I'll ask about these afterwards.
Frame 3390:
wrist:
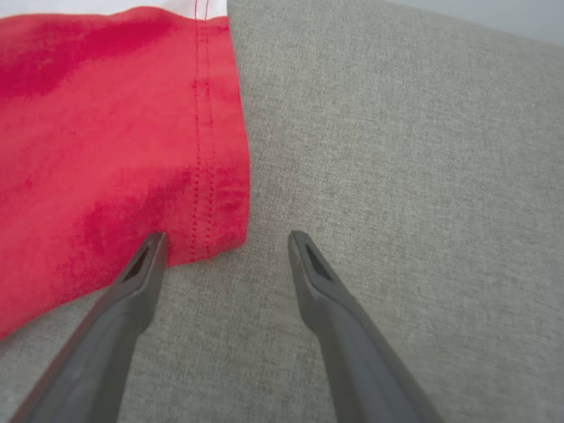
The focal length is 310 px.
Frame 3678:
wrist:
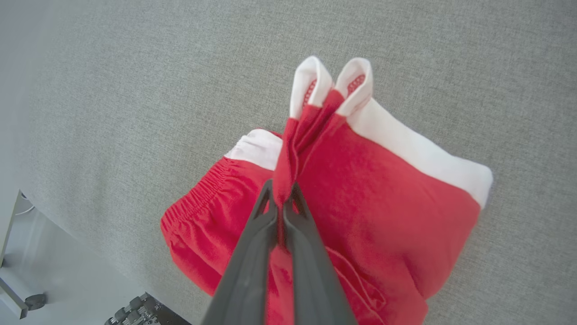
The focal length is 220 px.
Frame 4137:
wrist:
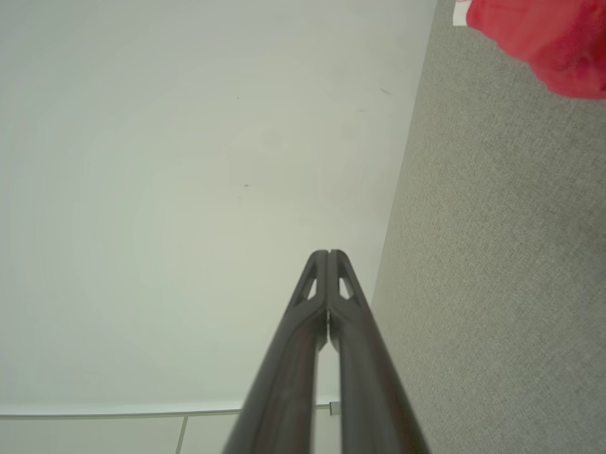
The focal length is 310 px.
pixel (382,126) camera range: 525 mm
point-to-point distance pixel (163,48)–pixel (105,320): 638 mm
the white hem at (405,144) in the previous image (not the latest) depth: 150 mm
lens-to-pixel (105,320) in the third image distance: 793 mm
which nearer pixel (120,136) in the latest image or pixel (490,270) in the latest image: pixel (490,270) in the latest image
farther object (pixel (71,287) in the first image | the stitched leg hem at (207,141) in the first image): the stitched leg hem at (207,141) in the first image
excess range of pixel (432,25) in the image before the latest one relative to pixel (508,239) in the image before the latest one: 23 mm
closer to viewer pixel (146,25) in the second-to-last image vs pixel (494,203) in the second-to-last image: pixel (494,203) in the second-to-last image
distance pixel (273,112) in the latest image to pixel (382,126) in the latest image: 185 mm
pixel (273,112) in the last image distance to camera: 525 mm
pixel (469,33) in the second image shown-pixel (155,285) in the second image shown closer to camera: pixel (469,33) in the second image shown
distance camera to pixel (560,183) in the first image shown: 147 mm
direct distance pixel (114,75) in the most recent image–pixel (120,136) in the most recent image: 97 mm
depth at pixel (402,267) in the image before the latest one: 140 mm
